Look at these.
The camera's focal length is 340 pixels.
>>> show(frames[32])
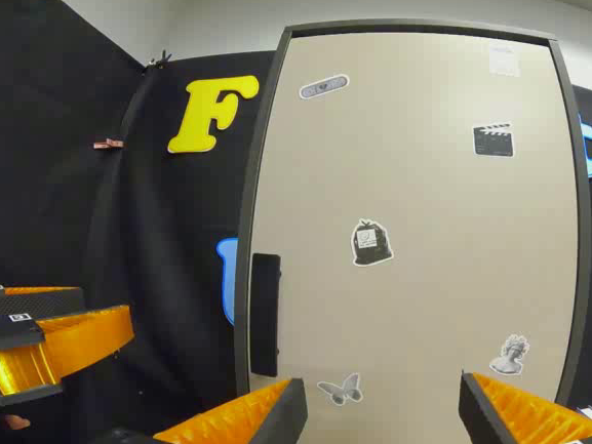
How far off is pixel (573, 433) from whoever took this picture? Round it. 0.05 metres
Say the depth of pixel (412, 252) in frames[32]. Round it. 0.31 metres
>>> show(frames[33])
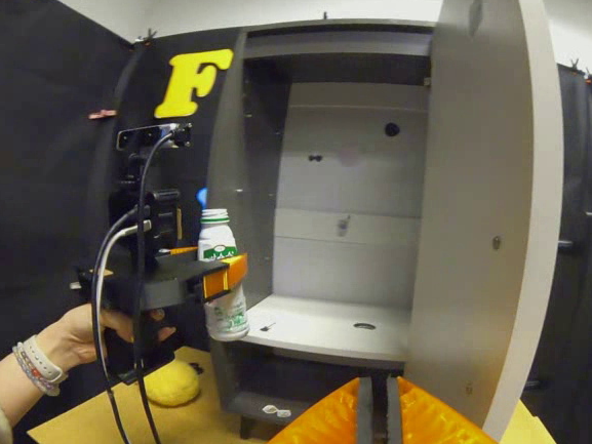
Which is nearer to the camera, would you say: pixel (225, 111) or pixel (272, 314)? Pixel (225, 111)
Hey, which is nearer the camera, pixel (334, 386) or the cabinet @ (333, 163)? Pixel (334, 386)
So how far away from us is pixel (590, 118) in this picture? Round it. 0.79 metres
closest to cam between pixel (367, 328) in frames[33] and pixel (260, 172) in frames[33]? Pixel (367, 328) in frames[33]
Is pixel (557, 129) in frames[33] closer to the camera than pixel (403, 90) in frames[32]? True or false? True
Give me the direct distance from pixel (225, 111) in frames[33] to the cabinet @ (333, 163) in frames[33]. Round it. 0.33 metres
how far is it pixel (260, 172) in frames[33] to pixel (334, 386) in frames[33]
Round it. 0.55 metres
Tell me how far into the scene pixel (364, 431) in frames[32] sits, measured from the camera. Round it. 0.29 metres
